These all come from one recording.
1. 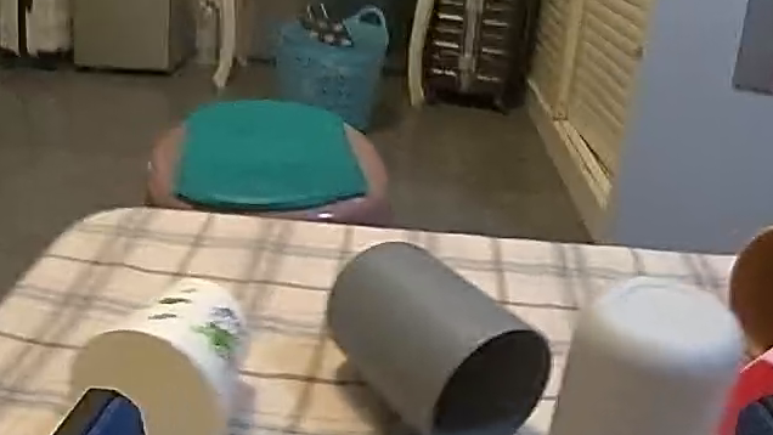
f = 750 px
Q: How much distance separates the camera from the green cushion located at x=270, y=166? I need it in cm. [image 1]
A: 74.6
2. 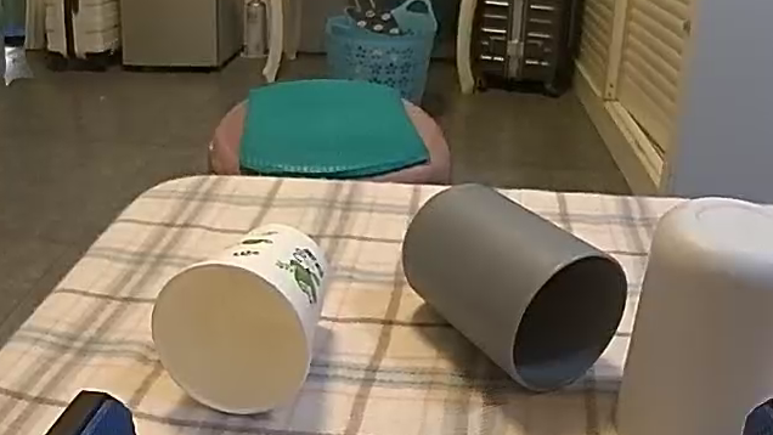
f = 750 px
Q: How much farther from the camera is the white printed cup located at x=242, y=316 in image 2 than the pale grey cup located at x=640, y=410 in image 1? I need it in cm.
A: 4.1
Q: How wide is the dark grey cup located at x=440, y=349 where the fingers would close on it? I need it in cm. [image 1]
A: 7.0
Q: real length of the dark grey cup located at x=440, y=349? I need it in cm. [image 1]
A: 11.6
